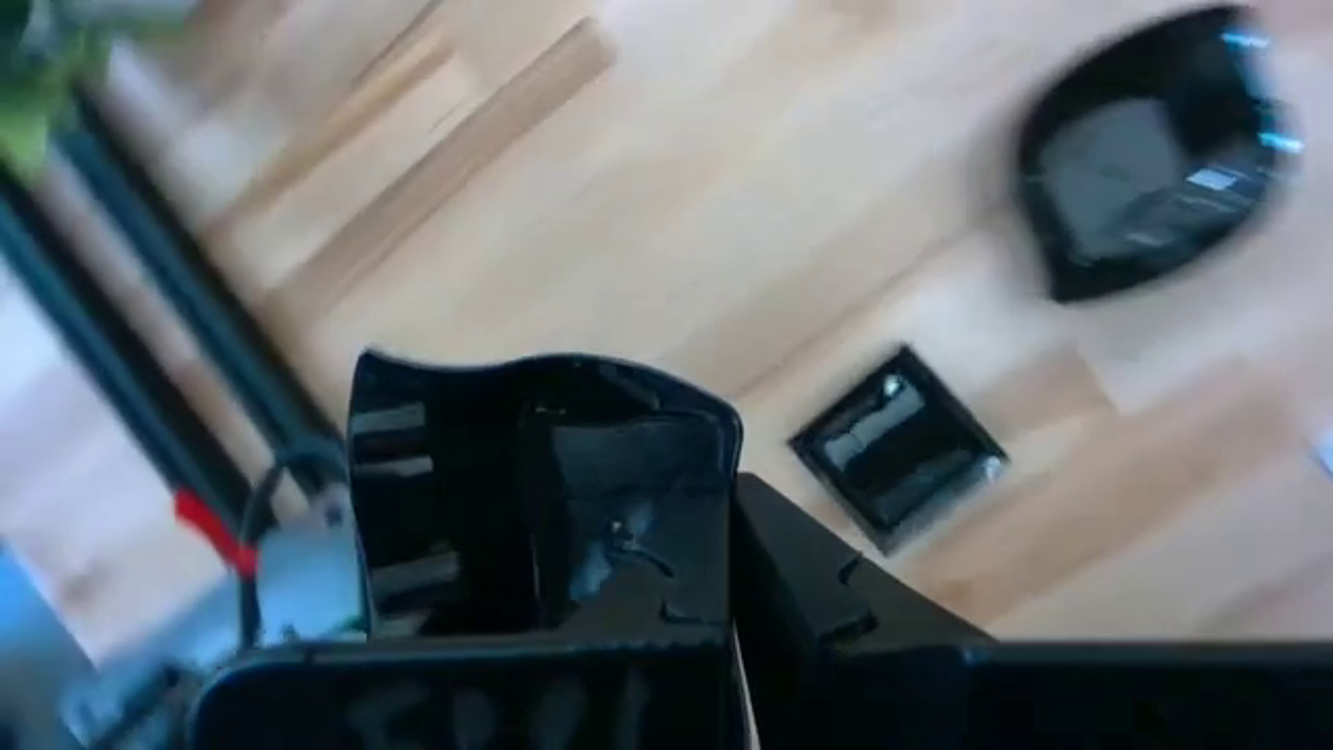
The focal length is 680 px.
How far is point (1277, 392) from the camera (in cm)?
25.8
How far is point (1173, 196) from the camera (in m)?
0.240
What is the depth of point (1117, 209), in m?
0.251
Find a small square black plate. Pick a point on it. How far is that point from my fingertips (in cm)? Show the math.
Where the fingertips would meet: pixel (735, 499), depth ≈ 11.0 cm
Small square black plate: pixel (900, 448), depth ≈ 27.4 cm
Ahead = object depth - fingertip depth = 27.4 - 11.0 = 16.4 cm
Right of the fingertips ≈ 8.3 cm
Down from the fingertips ≈ 0.8 cm
Total distance = √(ahead² + right² + down²) = √(16.4² + 8.3² + 0.8²) = 18.4 cm
